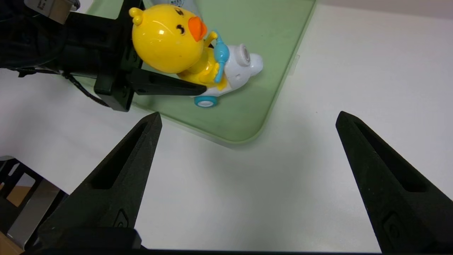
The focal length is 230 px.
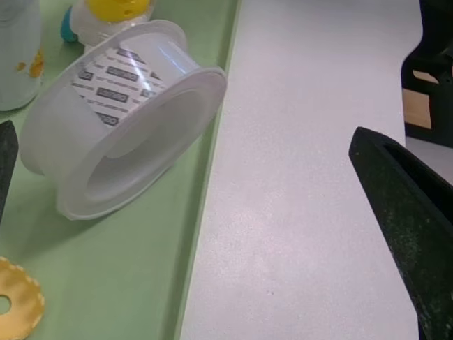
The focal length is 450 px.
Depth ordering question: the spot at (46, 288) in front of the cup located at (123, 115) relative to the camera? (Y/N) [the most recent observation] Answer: N
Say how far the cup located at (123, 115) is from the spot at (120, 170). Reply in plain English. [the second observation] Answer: Roughly 77mm in a straight line.
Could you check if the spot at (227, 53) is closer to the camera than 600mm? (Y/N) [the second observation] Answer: Y
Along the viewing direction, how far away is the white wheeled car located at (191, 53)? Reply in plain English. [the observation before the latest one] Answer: The white wheeled car located at (191, 53) sits about 183mm away.
